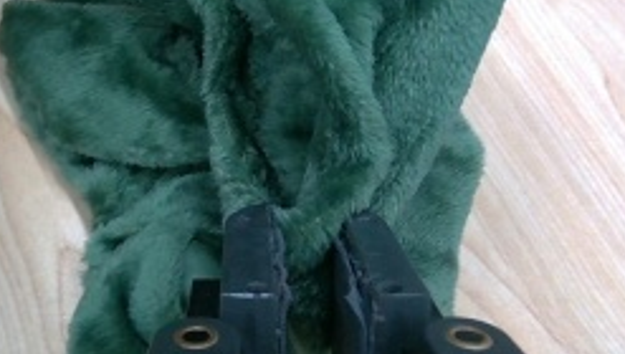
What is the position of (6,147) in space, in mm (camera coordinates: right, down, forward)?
(-101, -10, 171)

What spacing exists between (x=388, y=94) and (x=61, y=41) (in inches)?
4.27

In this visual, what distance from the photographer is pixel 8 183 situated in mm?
167

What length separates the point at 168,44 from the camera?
0.546 feet

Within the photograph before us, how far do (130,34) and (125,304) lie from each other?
0.088 m

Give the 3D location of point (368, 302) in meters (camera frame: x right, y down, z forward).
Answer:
(0.008, 0.018, 0.079)

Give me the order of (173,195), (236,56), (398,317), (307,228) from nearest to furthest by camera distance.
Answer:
(398,317), (307,228), (236,56), (173,195)

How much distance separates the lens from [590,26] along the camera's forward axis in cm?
26.5

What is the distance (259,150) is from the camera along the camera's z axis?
0.118m

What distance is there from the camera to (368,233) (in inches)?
3.66

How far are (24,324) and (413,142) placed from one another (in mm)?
122

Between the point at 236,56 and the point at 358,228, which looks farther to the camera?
the point at 236,56

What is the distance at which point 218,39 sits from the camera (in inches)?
4.64

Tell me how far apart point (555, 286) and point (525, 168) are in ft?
0.154

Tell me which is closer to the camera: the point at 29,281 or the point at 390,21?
the point at 390,21

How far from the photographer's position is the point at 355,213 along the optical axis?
10.0 cm

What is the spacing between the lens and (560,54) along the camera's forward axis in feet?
0.829

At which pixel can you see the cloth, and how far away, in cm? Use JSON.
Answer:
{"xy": [289, 64], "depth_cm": 11.1}
